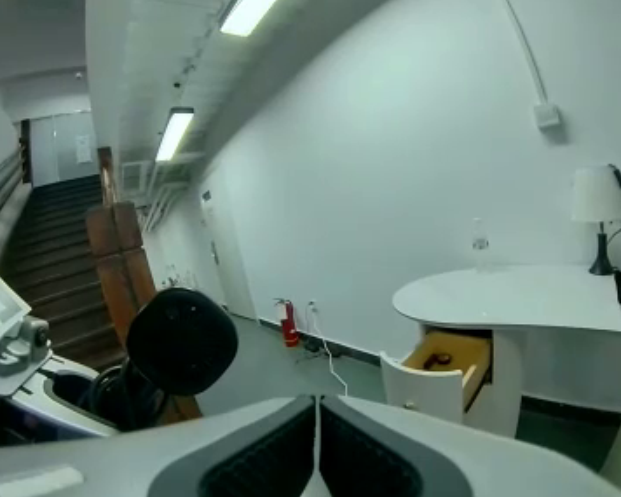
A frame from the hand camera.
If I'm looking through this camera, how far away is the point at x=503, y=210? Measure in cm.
96.8cm.

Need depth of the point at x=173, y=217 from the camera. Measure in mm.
5252mm.

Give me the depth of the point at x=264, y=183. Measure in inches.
95.2in.

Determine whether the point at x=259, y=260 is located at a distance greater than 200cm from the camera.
Yep.

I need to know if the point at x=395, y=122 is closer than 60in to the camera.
Yep.

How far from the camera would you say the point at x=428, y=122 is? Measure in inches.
45.0in.

